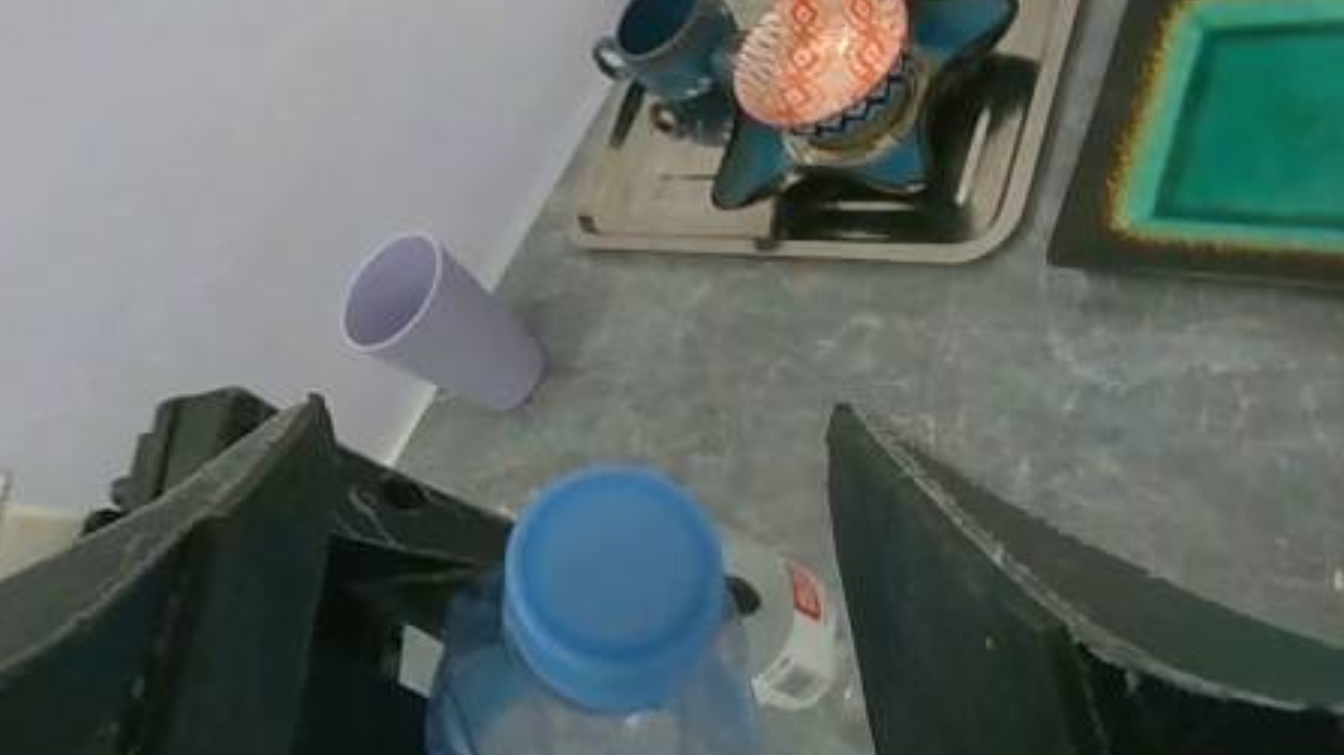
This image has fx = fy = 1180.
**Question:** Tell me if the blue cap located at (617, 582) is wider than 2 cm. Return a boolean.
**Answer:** true

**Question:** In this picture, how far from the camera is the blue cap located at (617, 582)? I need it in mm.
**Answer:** 169

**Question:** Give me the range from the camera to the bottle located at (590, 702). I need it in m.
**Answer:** 0.178

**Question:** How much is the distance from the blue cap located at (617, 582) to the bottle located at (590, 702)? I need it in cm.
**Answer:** 2.3

